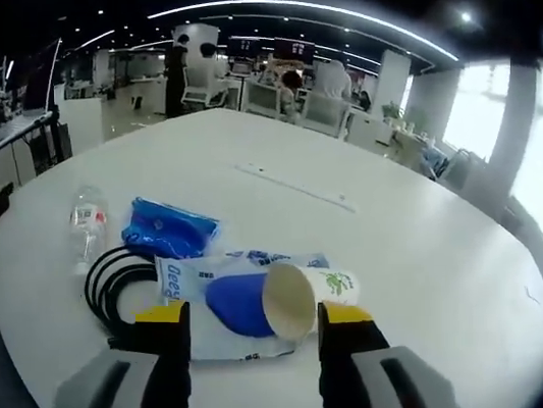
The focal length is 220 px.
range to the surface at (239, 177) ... 46 centimeters
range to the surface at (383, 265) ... 31 centimeters
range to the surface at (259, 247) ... 30 centimeters
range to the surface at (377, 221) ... 42 centimeters
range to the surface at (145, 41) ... 386 centimeters
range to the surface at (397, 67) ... 382 centimeters
